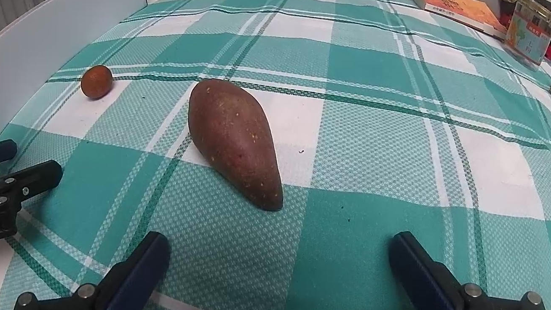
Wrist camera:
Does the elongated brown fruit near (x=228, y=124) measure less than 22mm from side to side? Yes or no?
no
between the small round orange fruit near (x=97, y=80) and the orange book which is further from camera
the orange book
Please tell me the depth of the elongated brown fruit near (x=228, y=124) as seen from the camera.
117mm
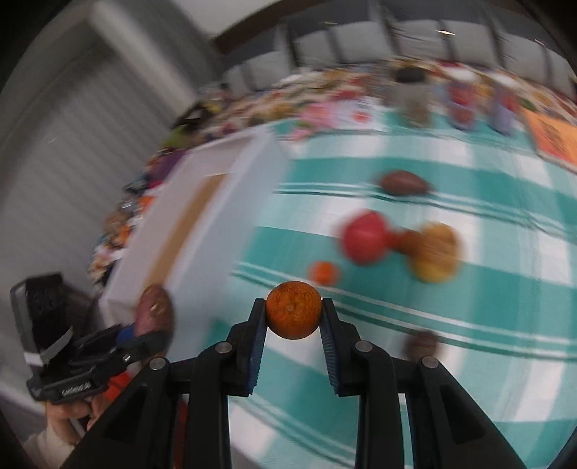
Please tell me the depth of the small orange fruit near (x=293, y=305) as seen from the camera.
110mm
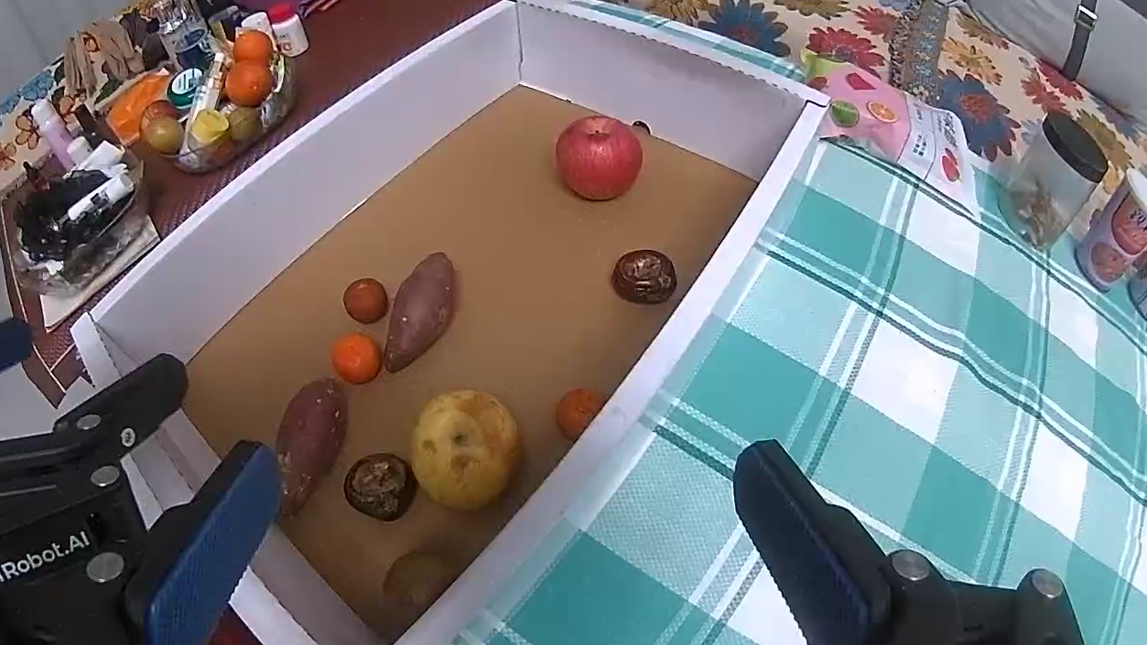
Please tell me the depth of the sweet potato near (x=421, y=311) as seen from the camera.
368mm
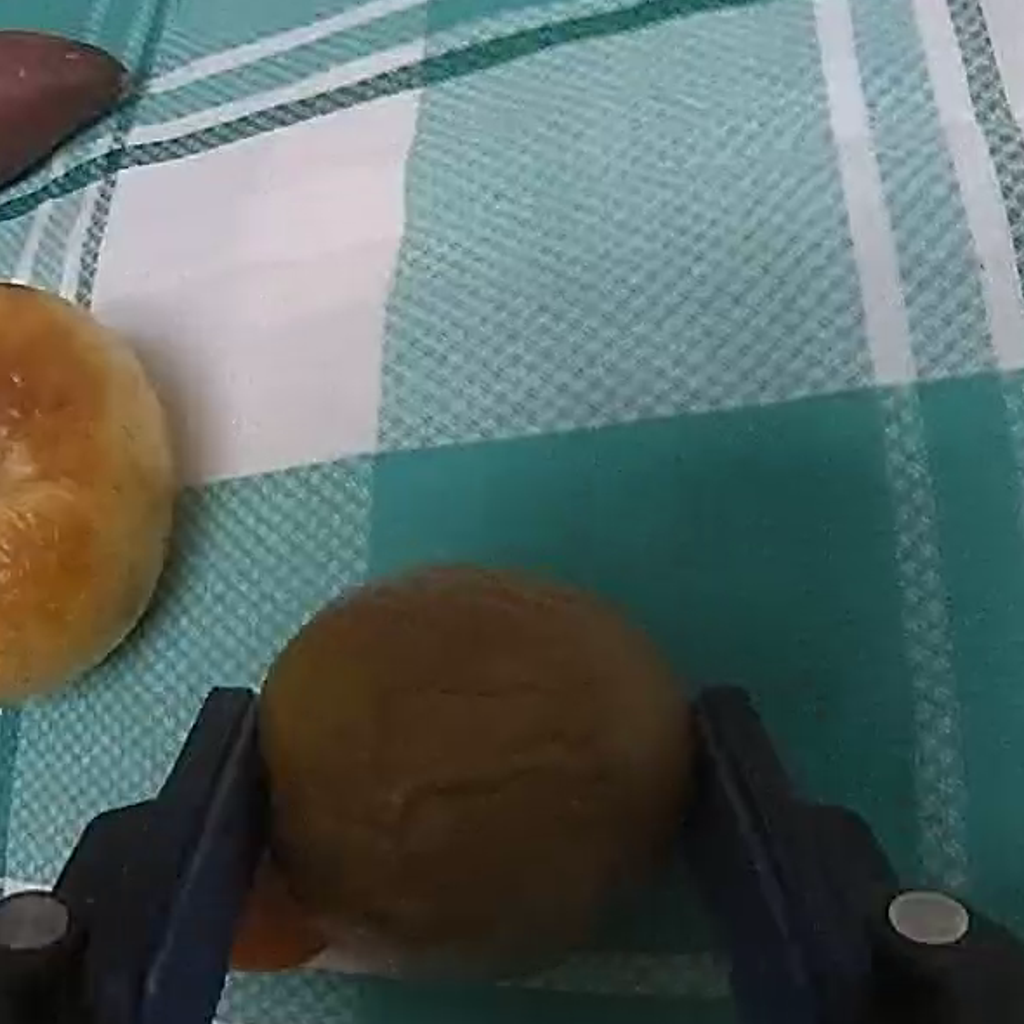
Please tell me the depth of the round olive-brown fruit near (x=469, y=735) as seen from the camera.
98mm
